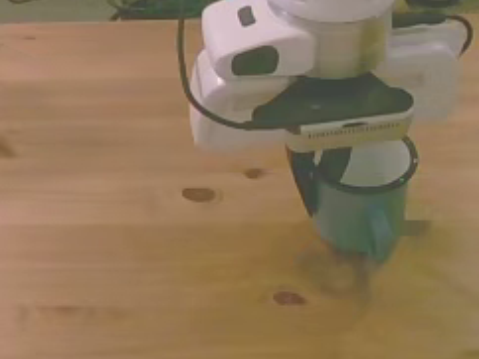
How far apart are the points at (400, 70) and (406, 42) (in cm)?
2.0
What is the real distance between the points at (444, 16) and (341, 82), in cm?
8.8
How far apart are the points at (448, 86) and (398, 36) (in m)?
0.06
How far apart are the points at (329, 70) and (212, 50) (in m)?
0.08
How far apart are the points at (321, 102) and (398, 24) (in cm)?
7.7
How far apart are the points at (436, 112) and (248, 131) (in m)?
0.14
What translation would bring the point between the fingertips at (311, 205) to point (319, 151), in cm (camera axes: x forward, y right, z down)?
-5.4, -0.4, -5.1
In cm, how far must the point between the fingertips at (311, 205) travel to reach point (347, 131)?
9.4
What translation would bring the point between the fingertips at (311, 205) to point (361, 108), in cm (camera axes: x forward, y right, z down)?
-8.7, 2.0, -8.6
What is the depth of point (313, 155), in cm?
61.0
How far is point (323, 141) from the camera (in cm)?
60.4
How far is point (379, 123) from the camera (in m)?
0.59
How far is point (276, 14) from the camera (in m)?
0.52
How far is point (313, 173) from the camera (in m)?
0.62
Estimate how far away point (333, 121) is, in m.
0.58
